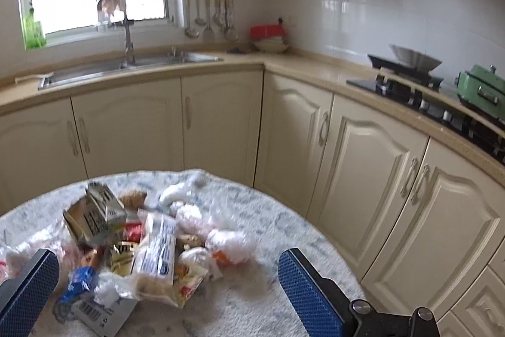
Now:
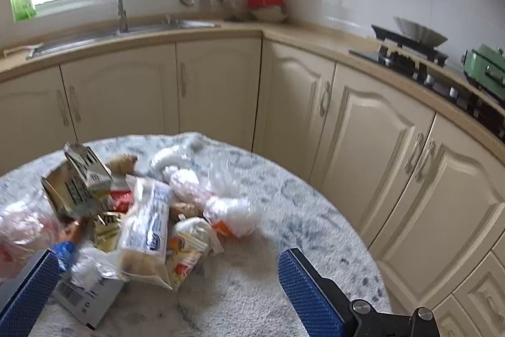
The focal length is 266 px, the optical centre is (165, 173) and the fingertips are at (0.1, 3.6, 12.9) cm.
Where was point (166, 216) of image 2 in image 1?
[174, 246]
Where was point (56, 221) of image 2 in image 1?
[76, 248]
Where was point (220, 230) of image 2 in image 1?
[219, 258]
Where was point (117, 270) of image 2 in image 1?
[133, 291]
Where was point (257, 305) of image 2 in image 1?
[250, 321]
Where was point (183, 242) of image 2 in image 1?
[188, 268]
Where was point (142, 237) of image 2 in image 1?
[154, 264]
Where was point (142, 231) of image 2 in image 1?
[153, 258]
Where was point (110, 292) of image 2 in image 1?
[125, 309]
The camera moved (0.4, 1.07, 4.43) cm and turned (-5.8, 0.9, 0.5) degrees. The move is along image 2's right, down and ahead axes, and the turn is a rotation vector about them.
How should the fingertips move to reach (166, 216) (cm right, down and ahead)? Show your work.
Match in image 1: (174, 246)
Lens distortion: small
With the camera's turn undone = (174, 246) rotated by (5.8, -0.9, -0.5) degrees = (170, 218)
Parallax in x = 170 − 166 = 4 px, too small to triangulate
Estimated depth ≈ 24.3 cm
Right of the camera = (x − centre x) × depth ÷ focal length = (166 − 165) × 24.3 ÷ 266 = 0.1 cm
Down from the camera = (y − centre y) × depth ÷ focal length = (216 − 173) × 24.3 ÷ 266 = 3.9 cm
From the fingertips = (right, down, depth) − fingertips = (0.1, 3.9, 24.3) − (0.1, 3.6, 12.9) = (0.0, 0.3, 11.4) cm
Between the fingers? no
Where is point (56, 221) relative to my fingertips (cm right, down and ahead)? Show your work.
Match in image 1: (76, 248)
Lens distortion: too large to triangulate
Estimated depth ≈ 26.1 cm
Right of the camera ≈ -11.6 cm
Down from the camera ≈ 5.0 cm
From the fingertips = (right, down, depth) − fingertips = (-11.6, 5.0, 26.1) − (0.1, 3.6, 12.9) = (-11.7, 1.4, 13.2) cm
Between the fingers? no
